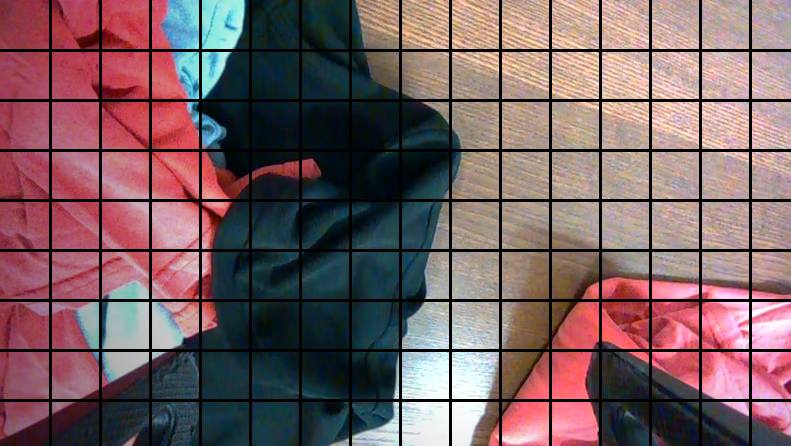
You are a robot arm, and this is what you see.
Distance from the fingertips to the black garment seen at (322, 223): 10.4 cm.
